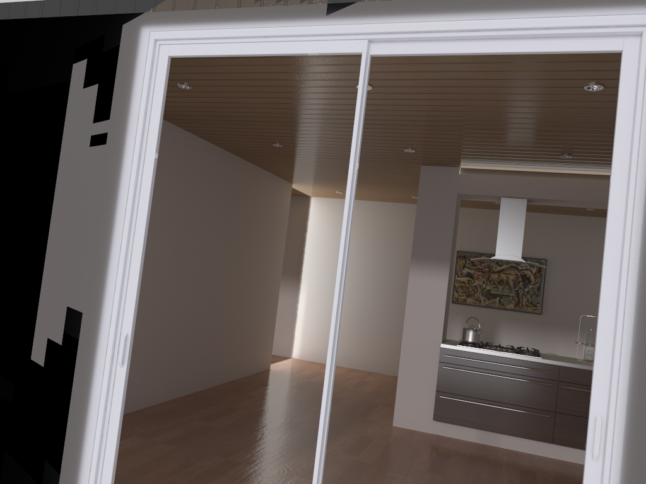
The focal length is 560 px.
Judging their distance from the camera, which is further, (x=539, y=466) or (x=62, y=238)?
(x=539, y=466)

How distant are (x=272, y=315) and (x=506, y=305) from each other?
3.43 m

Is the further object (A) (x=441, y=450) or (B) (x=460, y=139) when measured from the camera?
(A) (x=441, y=450)

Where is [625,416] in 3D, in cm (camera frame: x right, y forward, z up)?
(110, 203, -64)

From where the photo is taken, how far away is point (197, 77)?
3840mm

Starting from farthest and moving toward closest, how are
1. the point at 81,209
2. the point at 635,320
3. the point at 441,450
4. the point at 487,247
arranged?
1. the point at 487,247
2. the point at 441,450
3. the point at 81,209
4. the point at 635,320

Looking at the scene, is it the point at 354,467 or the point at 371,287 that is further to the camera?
the point at 371,287

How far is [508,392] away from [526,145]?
2339mm

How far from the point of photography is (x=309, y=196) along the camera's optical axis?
934 cm

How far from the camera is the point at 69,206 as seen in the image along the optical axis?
2.93 metres

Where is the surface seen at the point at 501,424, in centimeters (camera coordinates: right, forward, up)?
(170, 530, -173)

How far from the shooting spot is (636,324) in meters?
2.05

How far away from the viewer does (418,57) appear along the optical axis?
3052mm

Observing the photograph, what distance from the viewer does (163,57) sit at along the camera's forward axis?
113 inches

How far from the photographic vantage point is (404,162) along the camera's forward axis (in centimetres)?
579

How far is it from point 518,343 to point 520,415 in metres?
3.04

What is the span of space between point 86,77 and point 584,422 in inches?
193

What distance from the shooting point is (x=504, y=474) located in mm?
4581

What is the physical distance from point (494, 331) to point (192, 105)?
5.70 m

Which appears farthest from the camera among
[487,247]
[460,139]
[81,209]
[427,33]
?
[487,247]

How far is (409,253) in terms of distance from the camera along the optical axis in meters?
8.76

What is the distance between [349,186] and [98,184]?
1.34 meters

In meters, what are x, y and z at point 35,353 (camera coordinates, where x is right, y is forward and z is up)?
(-1.50, 2.92, -0.58)
